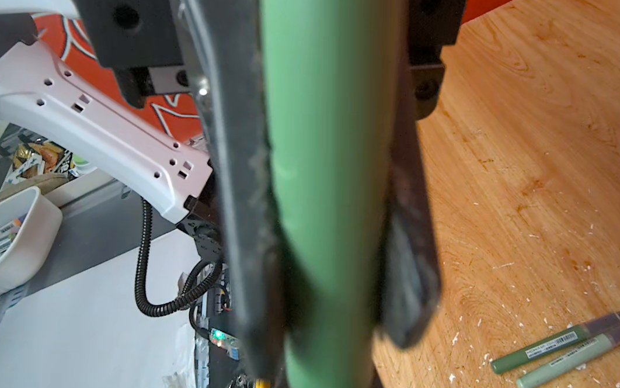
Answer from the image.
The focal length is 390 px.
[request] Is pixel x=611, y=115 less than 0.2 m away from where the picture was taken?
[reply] No
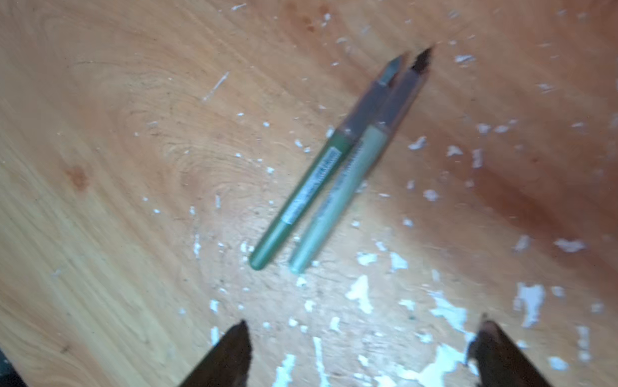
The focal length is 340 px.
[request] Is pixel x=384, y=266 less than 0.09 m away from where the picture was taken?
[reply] No
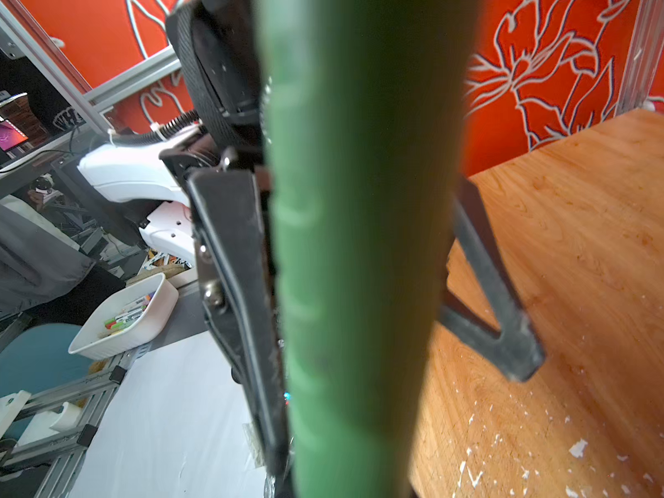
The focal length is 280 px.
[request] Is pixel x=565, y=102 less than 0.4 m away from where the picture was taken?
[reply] No
